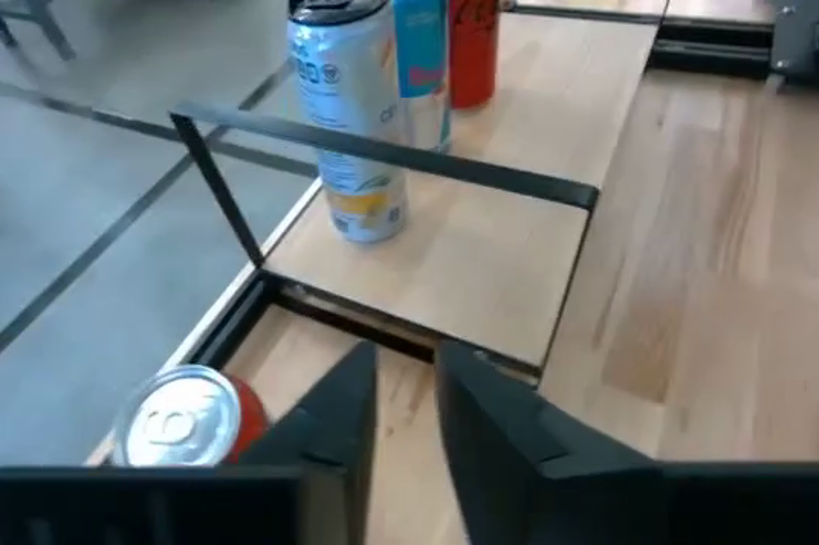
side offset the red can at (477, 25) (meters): right 0.075
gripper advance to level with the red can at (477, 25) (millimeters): 324
